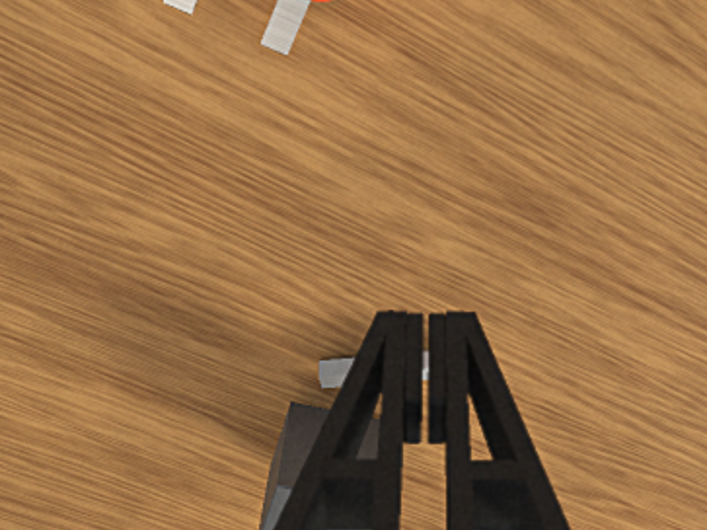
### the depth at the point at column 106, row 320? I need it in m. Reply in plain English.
The z-distance from the camera to the point at column 106, row 320 is 0.258 m.

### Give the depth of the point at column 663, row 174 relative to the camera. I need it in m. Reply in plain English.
The estimated depth of the point at column 663, row 174 from the camera is 0.214 m.

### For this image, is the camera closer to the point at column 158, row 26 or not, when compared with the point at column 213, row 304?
Yes

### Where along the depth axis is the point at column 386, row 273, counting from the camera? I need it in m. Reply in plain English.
The point at column 386, row 273 appears at a camera distance of 0.241 m.

